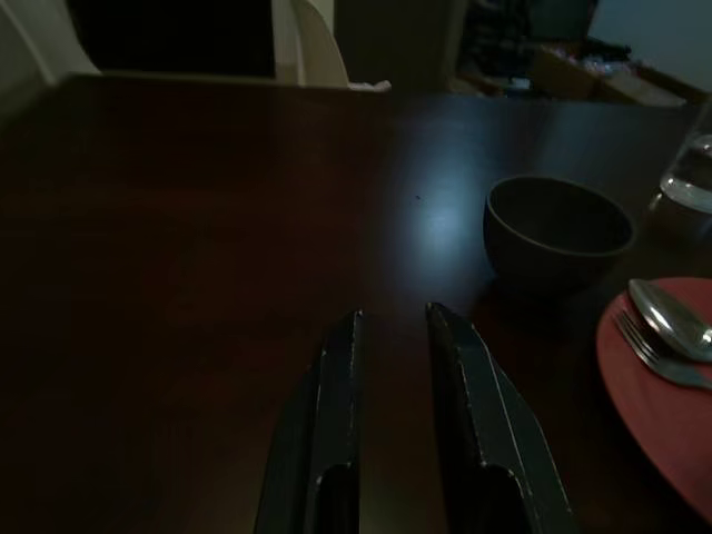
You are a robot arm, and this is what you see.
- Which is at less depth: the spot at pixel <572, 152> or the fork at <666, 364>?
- The fork at <666, 364>, by the look of it.
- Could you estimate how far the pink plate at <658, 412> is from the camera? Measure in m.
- 0.250 m.
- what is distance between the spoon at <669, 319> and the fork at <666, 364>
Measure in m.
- Close to 0.032 m.
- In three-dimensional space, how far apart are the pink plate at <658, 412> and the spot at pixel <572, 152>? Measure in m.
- About 0.365 m apart.
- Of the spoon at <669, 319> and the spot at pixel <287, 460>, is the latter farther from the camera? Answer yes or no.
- no
